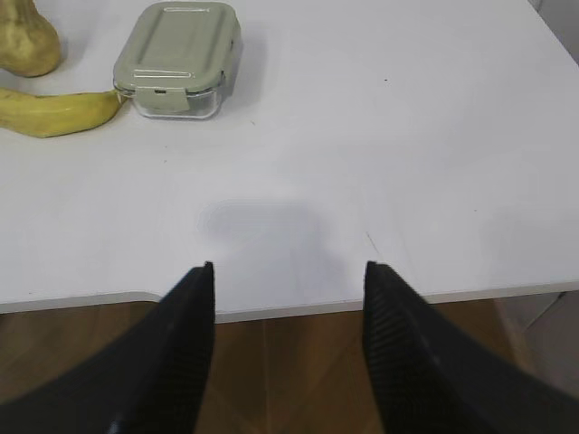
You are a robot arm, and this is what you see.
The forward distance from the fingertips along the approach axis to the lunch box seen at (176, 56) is 34.1cm.
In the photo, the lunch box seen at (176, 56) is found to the left of the gripper.
